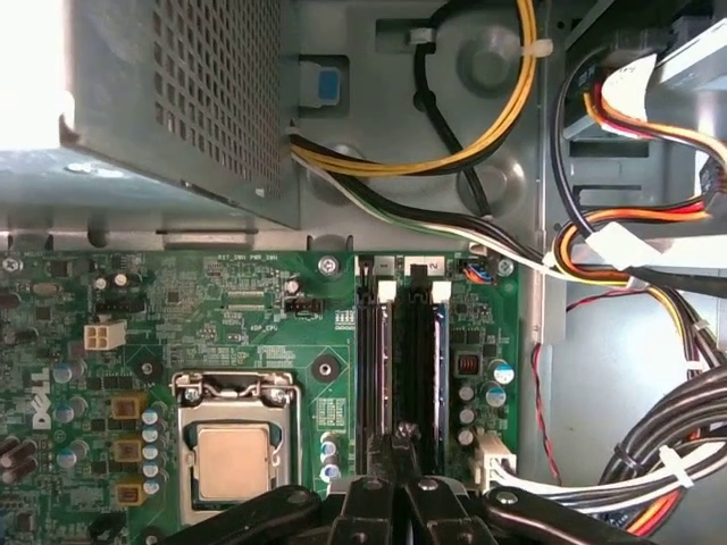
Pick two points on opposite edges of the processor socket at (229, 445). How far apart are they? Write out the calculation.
Real size: about 5.0 cm
Edge pixels: (179, 449), (299, 441)
Apparent size = sqrt((299 - 179)^2 + (449 - 441)^2) = 120 px
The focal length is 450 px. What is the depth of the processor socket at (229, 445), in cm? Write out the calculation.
Depth = focal length * real size / apparent size = 450 * 5.0 / 120 = 18.8 cm
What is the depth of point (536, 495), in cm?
10.1
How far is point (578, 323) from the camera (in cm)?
20.0
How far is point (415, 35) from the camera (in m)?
0.187
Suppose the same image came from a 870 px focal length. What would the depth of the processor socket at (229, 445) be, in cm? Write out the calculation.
Depth = focal length * real size / apparent size = 870 * 5.0 / 120 = 36.2 cm
